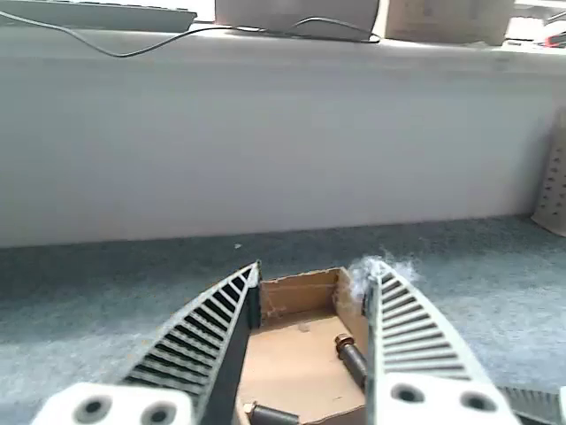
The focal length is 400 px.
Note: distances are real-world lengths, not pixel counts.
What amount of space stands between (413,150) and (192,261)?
0.340 metres

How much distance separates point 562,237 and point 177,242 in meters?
0.574

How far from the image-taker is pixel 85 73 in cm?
43.3

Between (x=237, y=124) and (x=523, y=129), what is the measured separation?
1.384 ft

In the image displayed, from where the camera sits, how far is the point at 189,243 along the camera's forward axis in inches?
21.17

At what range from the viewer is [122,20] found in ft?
1.343

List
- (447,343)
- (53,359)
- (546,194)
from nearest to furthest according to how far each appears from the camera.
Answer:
(447,343), (53,359), (546,194)

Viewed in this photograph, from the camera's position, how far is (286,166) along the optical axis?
537mm

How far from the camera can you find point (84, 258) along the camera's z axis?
497 millimetres

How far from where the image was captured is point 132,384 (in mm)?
82

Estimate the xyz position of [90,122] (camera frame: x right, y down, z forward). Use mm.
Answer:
(-219, -102, 458)

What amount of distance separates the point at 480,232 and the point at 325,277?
321mm

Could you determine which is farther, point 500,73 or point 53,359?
point 500,73

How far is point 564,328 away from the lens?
428 millimetres

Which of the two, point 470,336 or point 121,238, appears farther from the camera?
point 121,238

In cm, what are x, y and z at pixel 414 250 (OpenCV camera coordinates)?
(18.2, 5.3, 55.4)

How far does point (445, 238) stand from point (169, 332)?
556 millimetres

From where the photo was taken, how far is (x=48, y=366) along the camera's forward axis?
0.353 metres

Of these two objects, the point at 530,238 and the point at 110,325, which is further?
the point at 530,238

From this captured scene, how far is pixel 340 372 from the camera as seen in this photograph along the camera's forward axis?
1.184 ft

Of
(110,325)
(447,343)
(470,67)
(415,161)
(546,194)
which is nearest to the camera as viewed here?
(447,343)

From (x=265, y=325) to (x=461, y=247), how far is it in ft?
1.050

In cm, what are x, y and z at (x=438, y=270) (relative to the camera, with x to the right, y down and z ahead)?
(19.9, 7.5, 51.4)
